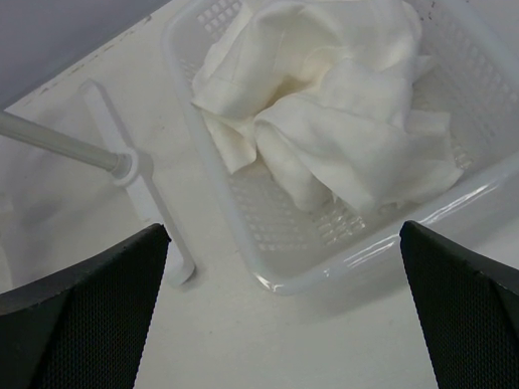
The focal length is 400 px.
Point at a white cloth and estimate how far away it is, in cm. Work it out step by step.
Position in the image: (303, 84)
Edges: (210, 129), (430, 62)
Size in pixels = √((430 − 210)² + (129 − 62)²) = 230 px
Actual size ≈ 22.2 cm
Distance from the camera = focal length × actual size ÷ size in pixels = 400 × 22.2 ÷ 230 = 38.6 cm
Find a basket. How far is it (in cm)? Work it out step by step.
Position in the image: (294, 249)
Edges: (200, 150), (488, 30)
Size in pixels = √((488 − 200)² + (150 − 30)²) = 312 px
Actual size ≈ 26.7 cm
Distance from the camera = focal length × actual size ÷ size in pixels = 400 × 26.7 ÷ 312 = 34.2 cm
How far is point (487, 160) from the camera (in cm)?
36.1
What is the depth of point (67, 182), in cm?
59.1
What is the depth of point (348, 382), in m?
0.370
